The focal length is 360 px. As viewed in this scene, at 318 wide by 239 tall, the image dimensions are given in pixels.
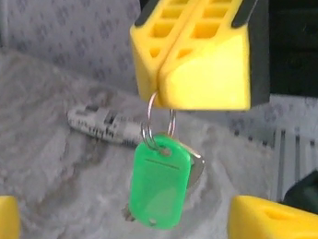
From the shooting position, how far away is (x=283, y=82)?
0.628 feet

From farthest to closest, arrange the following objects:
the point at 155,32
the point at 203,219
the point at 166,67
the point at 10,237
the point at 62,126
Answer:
the point at 62,126
the point at 203,219
the point at 155,32
the point at 166,67
the point at 10,237

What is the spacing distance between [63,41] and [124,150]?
37.3 cm

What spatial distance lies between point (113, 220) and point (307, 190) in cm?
26.5

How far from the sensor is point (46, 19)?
33.52 inches

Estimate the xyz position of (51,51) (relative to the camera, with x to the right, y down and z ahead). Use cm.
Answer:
(-27.8, -17.6, 89.9)

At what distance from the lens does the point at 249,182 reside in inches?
26.37

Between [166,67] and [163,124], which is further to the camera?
[163,124]

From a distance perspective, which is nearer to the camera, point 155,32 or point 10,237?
point 10,237

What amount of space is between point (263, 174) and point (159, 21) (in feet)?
1.925

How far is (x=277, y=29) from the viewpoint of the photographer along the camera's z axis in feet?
0.599

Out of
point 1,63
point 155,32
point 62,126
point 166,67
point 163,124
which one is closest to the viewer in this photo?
point 166,67

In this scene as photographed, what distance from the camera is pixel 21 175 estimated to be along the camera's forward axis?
56.5 centimetres

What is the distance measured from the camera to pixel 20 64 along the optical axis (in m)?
0.804

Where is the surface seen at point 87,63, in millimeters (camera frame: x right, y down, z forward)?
(-177, -141, 884)

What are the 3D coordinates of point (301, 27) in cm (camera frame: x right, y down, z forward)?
(6.8, -4.5, 17.8)

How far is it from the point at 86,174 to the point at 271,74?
1.496 feet

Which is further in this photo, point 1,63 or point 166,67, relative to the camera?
point 1,63

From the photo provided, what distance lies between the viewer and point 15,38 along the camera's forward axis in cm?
91.2

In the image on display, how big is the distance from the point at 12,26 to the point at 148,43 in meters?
0.865

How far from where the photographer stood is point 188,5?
15.5cm

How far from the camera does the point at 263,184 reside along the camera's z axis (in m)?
0.671

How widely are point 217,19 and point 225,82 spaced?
2.6 cm
